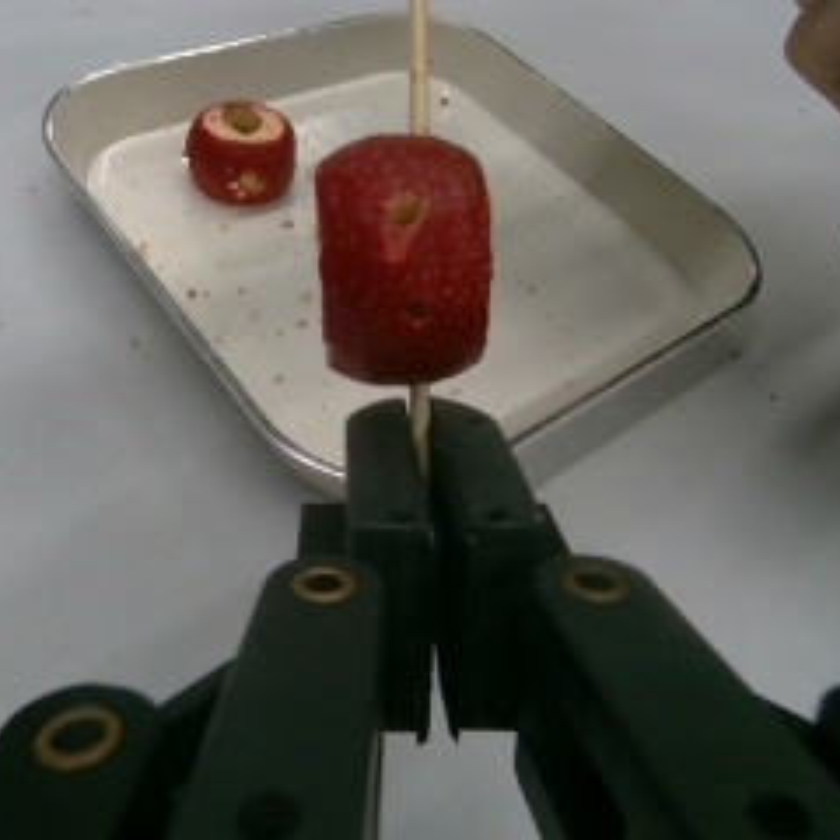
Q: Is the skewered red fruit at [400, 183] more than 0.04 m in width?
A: Nope
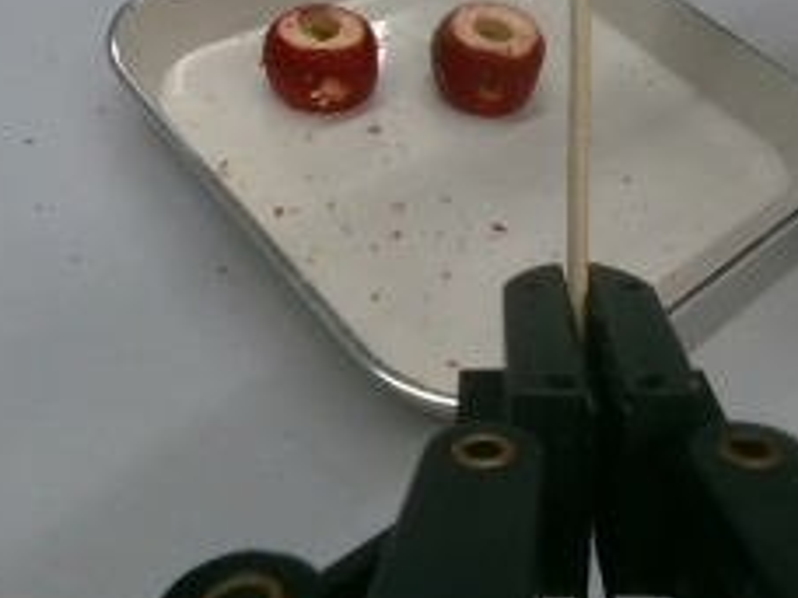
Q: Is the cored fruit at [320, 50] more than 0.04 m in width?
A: Nope
